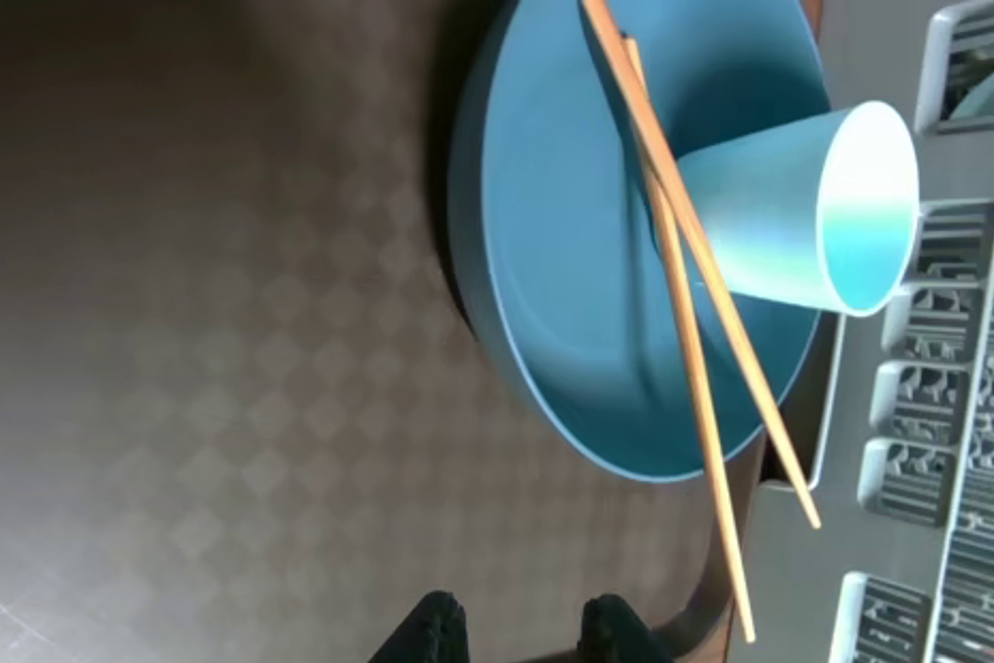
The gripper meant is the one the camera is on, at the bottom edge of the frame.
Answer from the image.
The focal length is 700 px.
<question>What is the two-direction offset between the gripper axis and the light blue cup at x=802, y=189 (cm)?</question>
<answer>right 9.5 and up 3.0</answer>
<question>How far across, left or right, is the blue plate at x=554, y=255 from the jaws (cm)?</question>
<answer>right 1.4</answer>
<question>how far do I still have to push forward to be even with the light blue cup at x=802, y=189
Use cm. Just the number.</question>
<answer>16.7</answer>
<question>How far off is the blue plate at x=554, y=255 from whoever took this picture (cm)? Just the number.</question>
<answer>26.9</answer>
